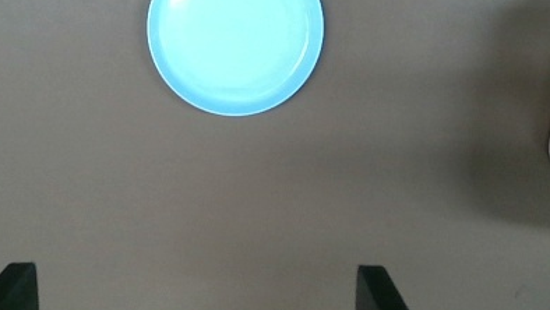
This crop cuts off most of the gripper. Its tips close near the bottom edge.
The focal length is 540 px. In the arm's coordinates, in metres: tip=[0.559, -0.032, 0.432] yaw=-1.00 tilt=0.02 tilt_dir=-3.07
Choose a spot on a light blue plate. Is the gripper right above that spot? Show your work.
Light blue plate: at (236, 28)
Spot straight below the gripper: (224, 109)
Offset right in the image ~ 0.015 m
Offset up in the image ~ 0.086 m
Image right, in the arm's axes = (cos(yaw), sin(yaw)) = (cos(-1.00), sin(-1.00)) = (0.540, -0.841)
Image up, in the arm's axes = (-sin(yaw), cos(yaw)) = (0.841, 0.540)
Move = offset right * image right + offset up * image up = 0.015 * (0.540, -0.841) + 0.086 * (0.841, 0.540) = (0.080, 0.034) m
Goal = tip + move = (0.559, -0.032) + (0.080, 0.034) = (0.639, 0.002) m
Distance to move = sqrt(0.080**2 + 0.034**2) = 0.087 m
Lined up (within 0.02 m)? 0.087 >= 0.02, so no
